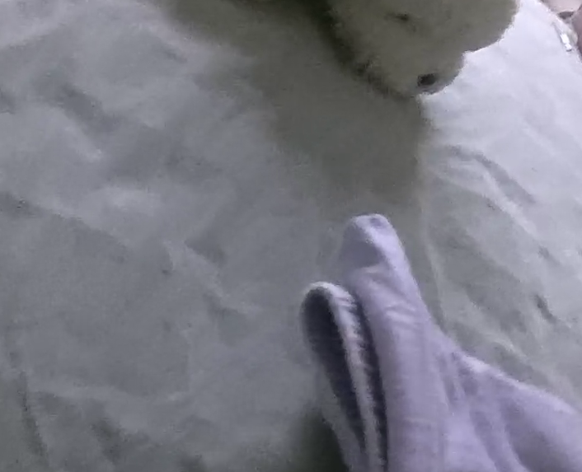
Input: Looking at this photo, what's the depth of the lilac cotton garment @ (401,398)?
Output: 14 centimeters
Input: Looking at this photo, what's the depth of the spot at pixel (498,140)?
Output: 48 centimeters
Input: Looking at this photo, what's the depth of the spot at pixel (257,118)?
Output: 29 centimeters
Input: Looking at this photo, what's the depth of the spot at pixel (218,144)?
Output: 26 centimeters
Input: Looking at this photo, what's the depth of the spot at pixel (113,218)?
Output: 20 centimeters
Input: Looking at this photo, what's the depth of the spot at pixel (426,457)?
Output: 13 centimeters
Input: The spot at pixel (45,2) nearer to the lens than the spot at pixel (155,413)? True or false?
Output: false
